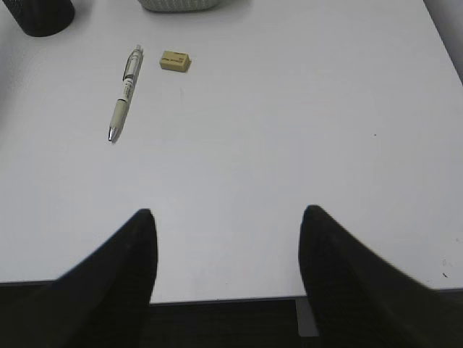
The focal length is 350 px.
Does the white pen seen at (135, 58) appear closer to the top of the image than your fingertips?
Yes.
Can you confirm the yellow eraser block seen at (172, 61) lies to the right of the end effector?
No.
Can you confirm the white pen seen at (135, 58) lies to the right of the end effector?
No.
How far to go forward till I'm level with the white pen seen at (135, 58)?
The white pen seen at (135, 58) is 0.366 metres ahead.
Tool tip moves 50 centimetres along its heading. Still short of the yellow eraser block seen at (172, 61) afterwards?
No.
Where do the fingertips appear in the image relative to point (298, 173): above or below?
The fingertips appear below point (298, 173) in the image.
